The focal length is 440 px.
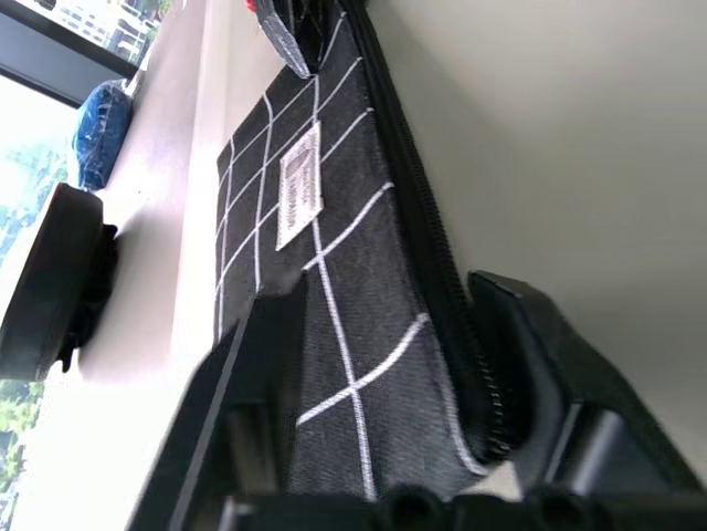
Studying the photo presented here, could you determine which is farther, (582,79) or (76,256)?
(76,256)

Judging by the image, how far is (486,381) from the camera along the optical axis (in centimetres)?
8.9

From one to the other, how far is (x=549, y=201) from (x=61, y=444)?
16.69 inches

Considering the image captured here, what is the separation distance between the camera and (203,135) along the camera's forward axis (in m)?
0.319

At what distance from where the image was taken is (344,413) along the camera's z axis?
0.119 metres

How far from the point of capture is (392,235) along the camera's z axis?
0.399 ft

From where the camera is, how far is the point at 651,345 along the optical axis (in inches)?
3.02

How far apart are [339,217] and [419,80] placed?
53 mm

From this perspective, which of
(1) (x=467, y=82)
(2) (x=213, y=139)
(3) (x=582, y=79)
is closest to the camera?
(3) (x=582, y=79)

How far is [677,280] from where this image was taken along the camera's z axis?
77mm

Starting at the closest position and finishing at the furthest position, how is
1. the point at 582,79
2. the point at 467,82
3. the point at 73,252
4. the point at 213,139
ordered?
the point at 582,79 → the point at 467,82 → the point at 213,139 → the point at 73,252

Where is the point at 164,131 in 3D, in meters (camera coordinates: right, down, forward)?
(-0.185, -0.134, 0.427)

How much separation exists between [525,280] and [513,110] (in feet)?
0.155

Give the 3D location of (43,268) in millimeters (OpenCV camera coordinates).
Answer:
(-258, 0, 363)

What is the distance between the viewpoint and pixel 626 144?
9.0 cm

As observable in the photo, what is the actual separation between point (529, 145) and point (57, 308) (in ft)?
1.303

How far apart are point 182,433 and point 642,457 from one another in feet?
0.232

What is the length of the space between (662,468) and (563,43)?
97mm

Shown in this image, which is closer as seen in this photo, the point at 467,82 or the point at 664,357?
the point at 664,357

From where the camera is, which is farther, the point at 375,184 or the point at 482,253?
the point at 375,184

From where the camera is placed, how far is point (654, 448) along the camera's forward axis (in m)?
0.065

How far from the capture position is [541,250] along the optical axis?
0.095m

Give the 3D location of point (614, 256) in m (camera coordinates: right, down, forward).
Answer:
(0.051, -0.002, 0.085)
